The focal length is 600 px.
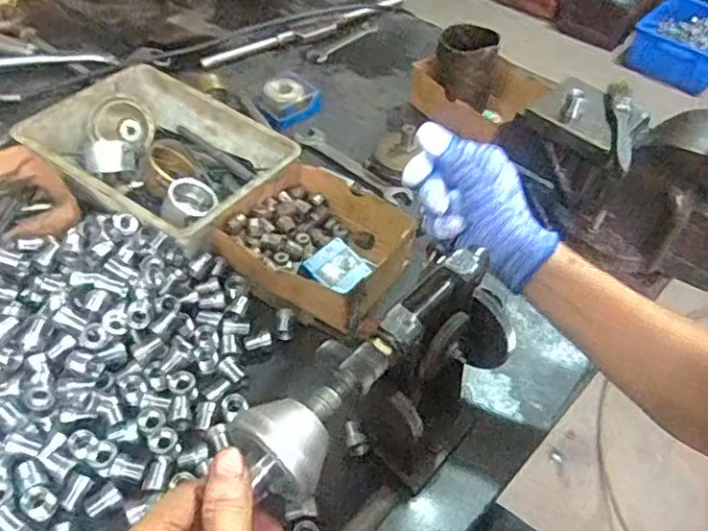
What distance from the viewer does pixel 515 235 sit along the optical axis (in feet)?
1.445

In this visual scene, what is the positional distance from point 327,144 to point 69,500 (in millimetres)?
486

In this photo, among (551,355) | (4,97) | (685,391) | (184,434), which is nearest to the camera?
(685,391)

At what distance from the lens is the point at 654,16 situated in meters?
2.262

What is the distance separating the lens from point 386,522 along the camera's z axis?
43.4 cm

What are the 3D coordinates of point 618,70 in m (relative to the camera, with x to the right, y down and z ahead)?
(1.008, -0.742, 2.273)

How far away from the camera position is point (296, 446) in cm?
28.6

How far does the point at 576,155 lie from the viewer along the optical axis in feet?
2.012

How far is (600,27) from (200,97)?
2.151m

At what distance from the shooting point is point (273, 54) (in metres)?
0.899

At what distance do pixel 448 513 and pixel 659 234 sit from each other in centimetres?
36.5

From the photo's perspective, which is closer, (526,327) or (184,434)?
(184,434)

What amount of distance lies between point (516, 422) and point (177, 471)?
10.87 inches

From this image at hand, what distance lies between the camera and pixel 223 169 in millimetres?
660

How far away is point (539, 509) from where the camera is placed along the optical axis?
3.486 feet

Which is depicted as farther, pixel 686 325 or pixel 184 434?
pixel 184 434

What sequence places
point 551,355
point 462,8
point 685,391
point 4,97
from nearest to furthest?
point 685,391 < point 551,355 < point 4,97 < point 462,8

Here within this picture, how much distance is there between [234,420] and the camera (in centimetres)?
47.3

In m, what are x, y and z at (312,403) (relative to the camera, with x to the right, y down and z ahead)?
(-0.022, 0.073, 0.317)

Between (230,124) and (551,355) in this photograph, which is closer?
(551,355)

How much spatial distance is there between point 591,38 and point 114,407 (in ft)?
8.072

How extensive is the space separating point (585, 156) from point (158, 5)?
693 mm

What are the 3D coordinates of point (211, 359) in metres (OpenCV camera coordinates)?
(-0.121, 0.081, 0.516)
